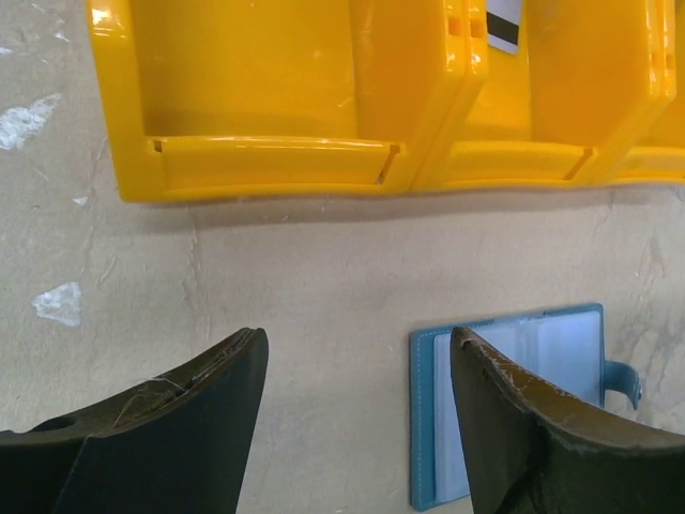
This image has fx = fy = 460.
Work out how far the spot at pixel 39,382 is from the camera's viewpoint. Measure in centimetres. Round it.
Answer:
19
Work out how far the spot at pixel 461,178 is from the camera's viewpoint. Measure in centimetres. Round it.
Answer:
22
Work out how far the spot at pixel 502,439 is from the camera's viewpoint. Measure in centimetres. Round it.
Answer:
9
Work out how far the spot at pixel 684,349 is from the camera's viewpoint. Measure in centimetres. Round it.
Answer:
35
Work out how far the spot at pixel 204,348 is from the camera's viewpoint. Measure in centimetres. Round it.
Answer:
21
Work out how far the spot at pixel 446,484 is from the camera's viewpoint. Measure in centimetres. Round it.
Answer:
25
